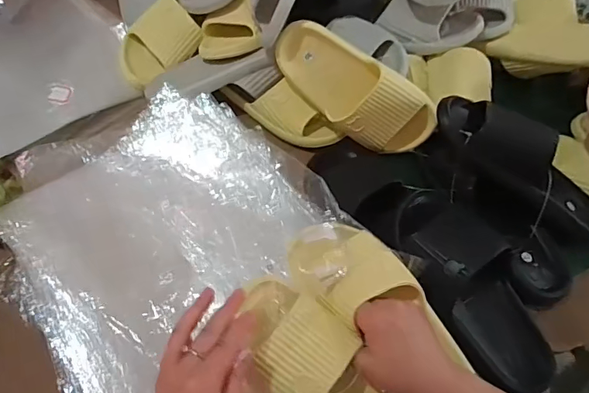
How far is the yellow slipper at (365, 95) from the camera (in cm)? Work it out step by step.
Edges: (276, 43), (428, 137)
Physical span across the line of sight ≈ 25.2 cm
Apparent span = √((428 − 276)² + (137 − 43)²) = 179 px
Focal length ≈ 440 px
Depth = focal length × physical span / apparent span = 440 × 25.2 / 179 = 61.9 cm
